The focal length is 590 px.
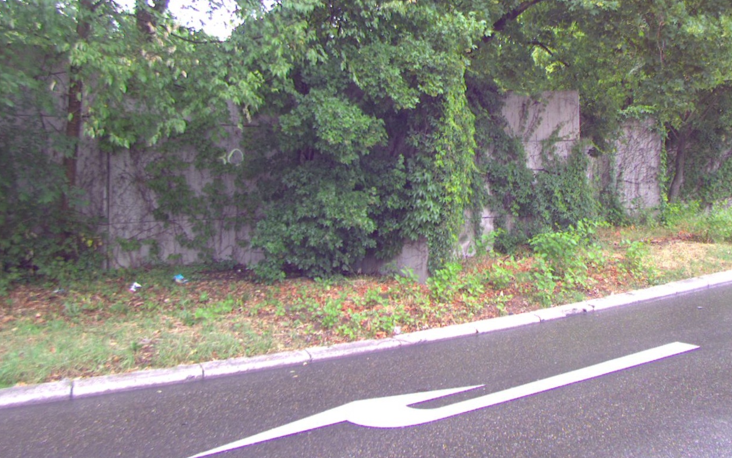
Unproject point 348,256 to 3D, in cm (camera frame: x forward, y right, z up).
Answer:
(826, -23, -36)

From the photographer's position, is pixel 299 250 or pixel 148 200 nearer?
pixel 299 250

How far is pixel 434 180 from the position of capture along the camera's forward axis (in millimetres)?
7965

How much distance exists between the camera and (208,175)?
975 centimetres

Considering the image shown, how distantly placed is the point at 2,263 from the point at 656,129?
47.4ft

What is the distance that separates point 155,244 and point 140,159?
129 cm

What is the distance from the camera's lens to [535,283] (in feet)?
26.4

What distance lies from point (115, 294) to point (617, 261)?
25.2 ft

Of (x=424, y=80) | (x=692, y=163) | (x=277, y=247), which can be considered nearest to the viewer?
(x=424, y=80)

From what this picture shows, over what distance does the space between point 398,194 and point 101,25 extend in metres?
4.15

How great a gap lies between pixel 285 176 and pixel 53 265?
10.5 feet

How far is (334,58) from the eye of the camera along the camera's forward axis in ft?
24.5

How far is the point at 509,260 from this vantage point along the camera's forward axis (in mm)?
9707

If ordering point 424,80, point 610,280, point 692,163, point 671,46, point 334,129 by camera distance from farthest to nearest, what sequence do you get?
point 692,163, point 671,46, point 610,280, point 424,80, point 334,129

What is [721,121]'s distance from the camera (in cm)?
1565

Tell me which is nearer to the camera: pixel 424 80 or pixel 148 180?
pixel 424 80

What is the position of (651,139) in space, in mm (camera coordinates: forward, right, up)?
(14958, 7556, 2258)

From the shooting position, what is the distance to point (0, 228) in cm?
785

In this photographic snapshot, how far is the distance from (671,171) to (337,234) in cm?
1483

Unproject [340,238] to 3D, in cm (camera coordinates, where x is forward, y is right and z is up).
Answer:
(803, -34, -12)

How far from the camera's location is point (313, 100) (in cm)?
703

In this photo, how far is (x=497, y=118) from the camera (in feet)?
37.7
